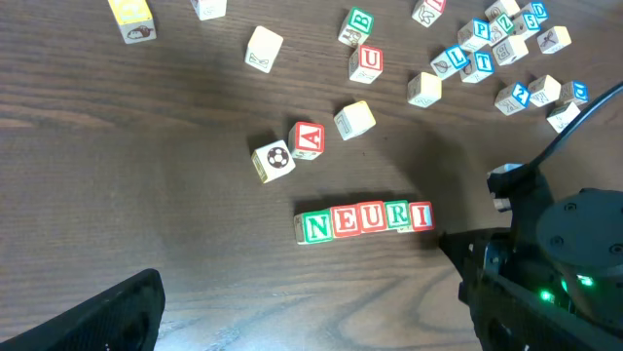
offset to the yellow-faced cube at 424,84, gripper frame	right by 13.6 centimeters, up by 0.3 centimeters, forward by 32.5 centimeters
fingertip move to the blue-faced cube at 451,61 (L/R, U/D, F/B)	right by 18.0 centimeters, up by 2.5 centimeters, forward by 36.6 centimeters
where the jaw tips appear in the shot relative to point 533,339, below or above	above
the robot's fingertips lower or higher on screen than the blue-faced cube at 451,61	lower
